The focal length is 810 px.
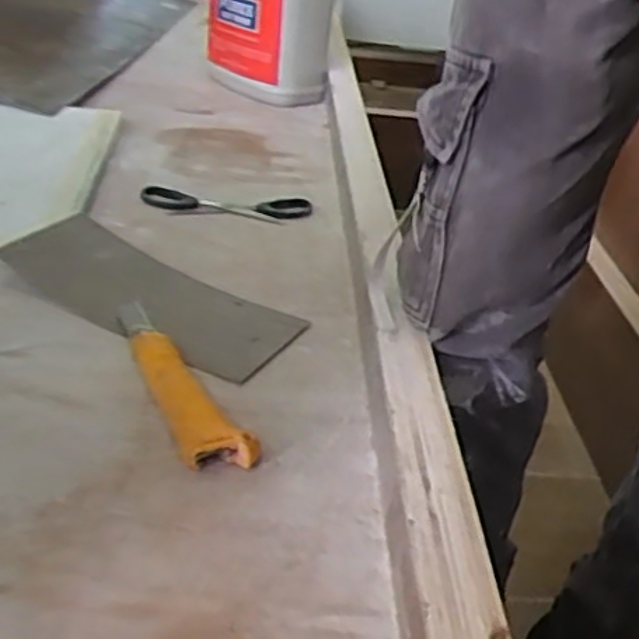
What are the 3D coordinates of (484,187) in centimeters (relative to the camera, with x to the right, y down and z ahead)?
(9.3, -7.5, 45.5)

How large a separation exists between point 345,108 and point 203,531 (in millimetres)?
634

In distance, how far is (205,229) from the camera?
73.6cm

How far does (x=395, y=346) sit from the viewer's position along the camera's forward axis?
0.508 meters

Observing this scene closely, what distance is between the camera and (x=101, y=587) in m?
0.387

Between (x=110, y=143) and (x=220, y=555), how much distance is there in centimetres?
59.5

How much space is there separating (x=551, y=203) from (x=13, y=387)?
13.45 inches

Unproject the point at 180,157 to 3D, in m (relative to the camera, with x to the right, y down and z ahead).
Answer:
(-0.152, -0.177, 0.888)

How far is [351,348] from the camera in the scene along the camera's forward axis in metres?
0.590

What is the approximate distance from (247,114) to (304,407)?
0.631 metres

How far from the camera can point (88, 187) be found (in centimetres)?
75.9

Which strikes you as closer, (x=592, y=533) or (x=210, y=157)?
(x=210, y=157)

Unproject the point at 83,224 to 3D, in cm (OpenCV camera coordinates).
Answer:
(-20.0, -8.0, 69.2)

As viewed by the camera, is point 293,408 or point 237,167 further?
point 237,167

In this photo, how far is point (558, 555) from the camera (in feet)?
3.258

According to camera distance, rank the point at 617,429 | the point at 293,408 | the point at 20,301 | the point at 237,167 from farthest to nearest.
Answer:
the point at 617,429 > the point at 237,167 > the point at 20,301 > the point at 293,408

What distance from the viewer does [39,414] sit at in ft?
1.590

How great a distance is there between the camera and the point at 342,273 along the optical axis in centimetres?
68.0

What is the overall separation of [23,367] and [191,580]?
0.205 meters

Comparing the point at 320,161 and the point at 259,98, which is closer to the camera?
the point at 320,161

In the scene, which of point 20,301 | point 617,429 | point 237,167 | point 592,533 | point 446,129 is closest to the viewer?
point 446,129

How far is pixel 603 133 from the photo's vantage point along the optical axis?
0.447 meters

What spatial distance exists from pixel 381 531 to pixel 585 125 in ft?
0.803
